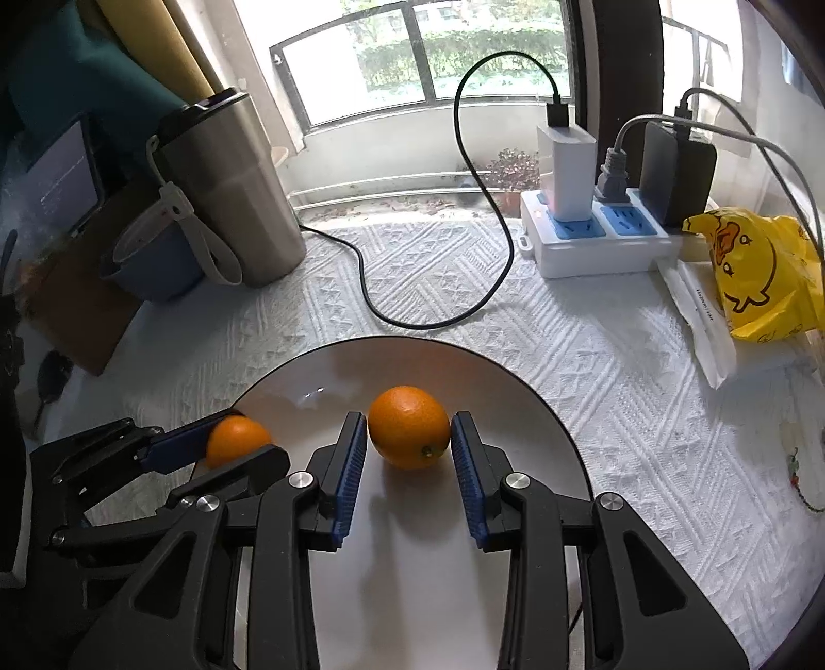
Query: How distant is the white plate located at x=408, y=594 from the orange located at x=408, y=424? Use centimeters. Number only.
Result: 7.3
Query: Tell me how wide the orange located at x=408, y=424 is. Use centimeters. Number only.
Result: 3.3
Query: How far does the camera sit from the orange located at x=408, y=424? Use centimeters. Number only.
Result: 11.2
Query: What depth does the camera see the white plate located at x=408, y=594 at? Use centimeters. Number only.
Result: 9.6
